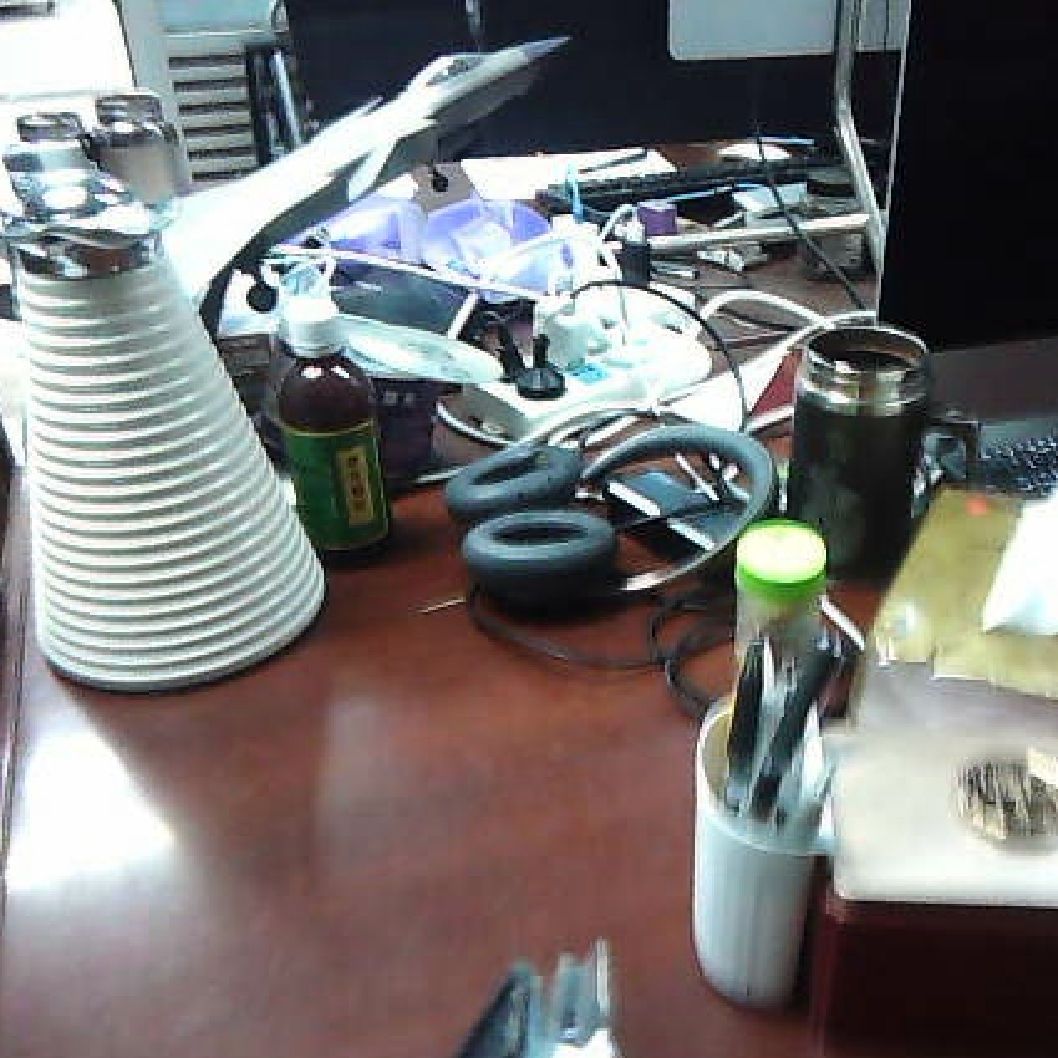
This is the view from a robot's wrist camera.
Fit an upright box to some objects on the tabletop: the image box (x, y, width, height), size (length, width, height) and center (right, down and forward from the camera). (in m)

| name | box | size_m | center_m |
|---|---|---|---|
| white pen holder | [692, 700, 127, 308] | [0.078, 0.033, 0.100] | [0.082, 0.148, 0.462] |

